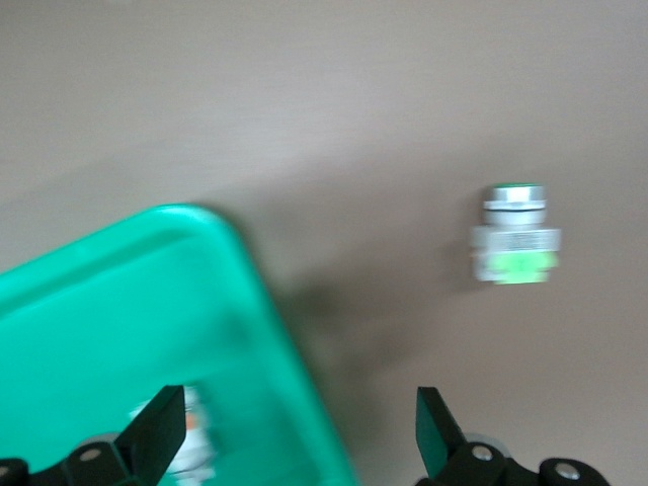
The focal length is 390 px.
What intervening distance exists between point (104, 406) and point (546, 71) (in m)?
0.37

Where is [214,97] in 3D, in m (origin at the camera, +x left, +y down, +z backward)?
(0.069, -0.092, -0.239)

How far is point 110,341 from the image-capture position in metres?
0.27

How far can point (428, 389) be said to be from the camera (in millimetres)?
144

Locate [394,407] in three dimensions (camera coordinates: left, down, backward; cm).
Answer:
(-4.9, 11.7, -28.5)

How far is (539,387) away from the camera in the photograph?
28.9 cm

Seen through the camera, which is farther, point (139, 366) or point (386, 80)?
point (139, 366)

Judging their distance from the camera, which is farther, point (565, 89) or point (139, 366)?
point (139, 366)

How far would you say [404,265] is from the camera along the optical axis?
10.46 inches

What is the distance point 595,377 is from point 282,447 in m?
0.24

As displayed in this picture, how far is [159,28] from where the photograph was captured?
0.755 ft

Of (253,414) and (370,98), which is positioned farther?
(253,414)

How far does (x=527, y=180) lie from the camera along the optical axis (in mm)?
259

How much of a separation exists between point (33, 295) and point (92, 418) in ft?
0.32

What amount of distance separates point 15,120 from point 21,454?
9.04 inches

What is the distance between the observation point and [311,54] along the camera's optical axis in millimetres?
237

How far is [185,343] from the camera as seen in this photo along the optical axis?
0.880 feet

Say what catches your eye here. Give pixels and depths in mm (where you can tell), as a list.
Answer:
- green tray (132, 314): 262 mm
- orange block (190, 444)
